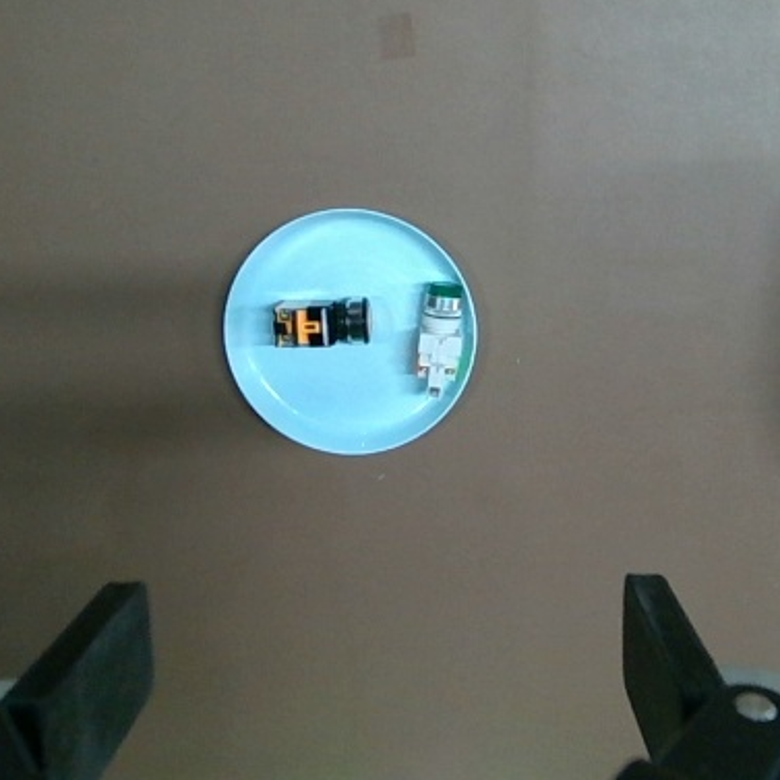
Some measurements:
For grasp planning: is the width of the pale blue plate at (354, 408) more than 40 cm?
Answer:
no
The orange switch is where the small white-and-green component has to end up. Which way does it move, left or right?
Answer:
left
Express, in the camera's frame, the shift needed to bring the pale blue plate at (354, 408) to the location of the orange switch at (319, 325): left/right, up/down, forward/back. Measure in centimetres.
Answer:
2.0 cm left / 6.5 cm up / 4.4 cm back
